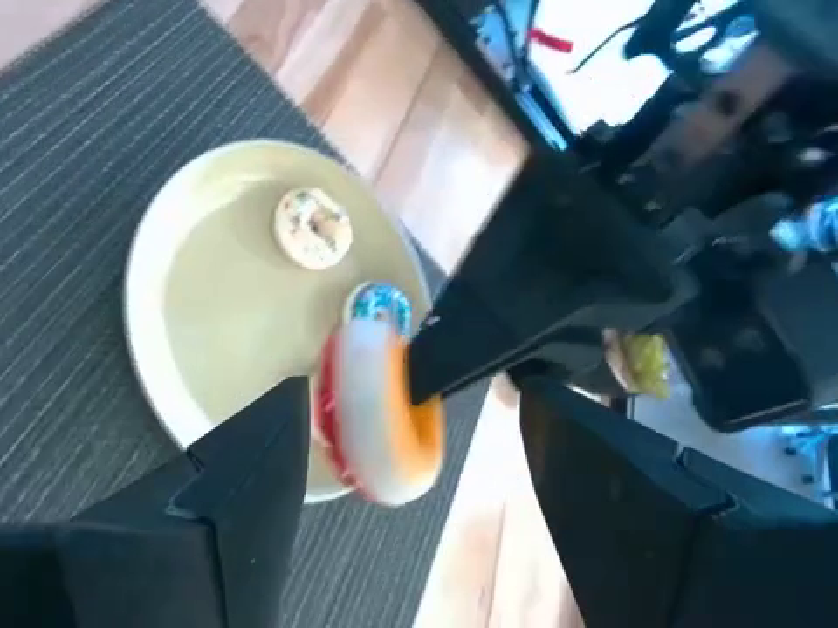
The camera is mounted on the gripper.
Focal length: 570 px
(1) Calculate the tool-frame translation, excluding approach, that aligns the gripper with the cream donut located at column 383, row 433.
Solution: The alignment correction needed for the cream donut located at column 383, row 433 in the tool frame is 0.8 centimetres to the left and 2.6 centimetres down.
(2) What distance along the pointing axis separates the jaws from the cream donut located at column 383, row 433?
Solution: 3.4 centimetres more.
